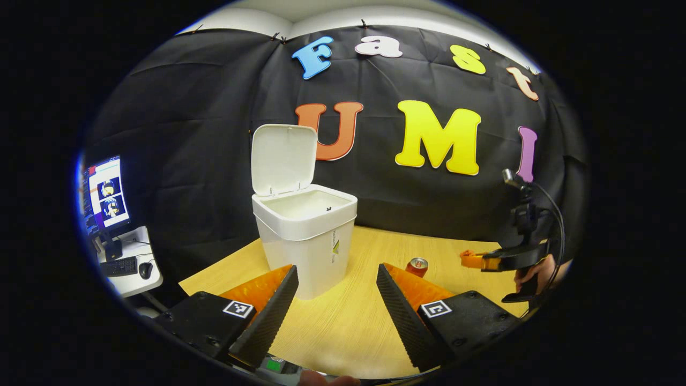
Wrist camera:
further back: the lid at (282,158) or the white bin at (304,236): the lid
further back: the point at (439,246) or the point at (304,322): the point at (439,246)
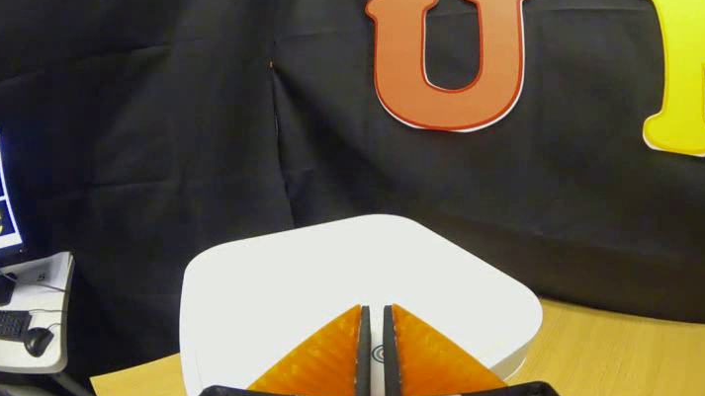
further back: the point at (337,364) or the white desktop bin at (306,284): the white desktop bin at (306,284)
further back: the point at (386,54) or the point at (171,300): the point at (171,300)
